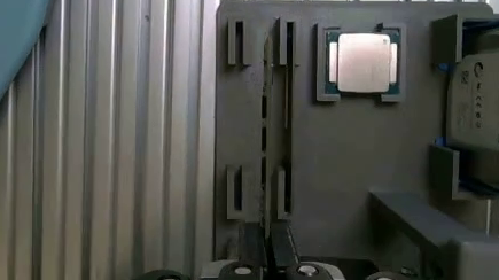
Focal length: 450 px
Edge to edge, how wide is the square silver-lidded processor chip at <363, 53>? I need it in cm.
That'd be about 3.8 cm.

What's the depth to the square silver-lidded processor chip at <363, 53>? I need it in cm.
The camera is 32.4 cm from the square silver-lidded processor chip at <363, 53>.

